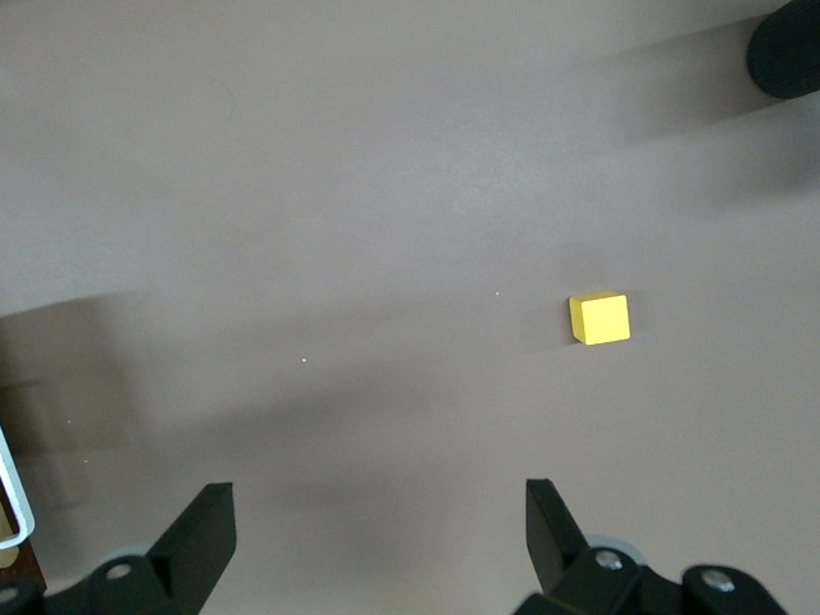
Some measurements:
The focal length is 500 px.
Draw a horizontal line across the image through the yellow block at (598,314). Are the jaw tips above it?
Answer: No.
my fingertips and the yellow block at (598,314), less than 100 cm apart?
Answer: Yes.
